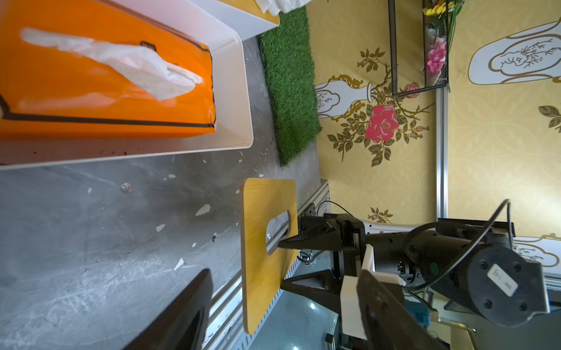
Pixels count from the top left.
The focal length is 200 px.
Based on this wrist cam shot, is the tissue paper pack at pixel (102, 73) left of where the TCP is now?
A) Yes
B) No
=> A
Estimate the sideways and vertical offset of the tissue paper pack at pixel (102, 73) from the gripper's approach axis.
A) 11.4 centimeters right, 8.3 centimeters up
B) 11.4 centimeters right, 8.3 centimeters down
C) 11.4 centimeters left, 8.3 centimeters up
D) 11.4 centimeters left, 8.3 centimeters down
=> C
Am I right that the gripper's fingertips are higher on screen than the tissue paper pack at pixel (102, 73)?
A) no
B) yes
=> A
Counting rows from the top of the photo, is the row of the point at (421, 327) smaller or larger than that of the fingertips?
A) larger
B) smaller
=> A
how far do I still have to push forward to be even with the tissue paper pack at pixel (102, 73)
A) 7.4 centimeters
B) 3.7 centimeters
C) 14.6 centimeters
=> A
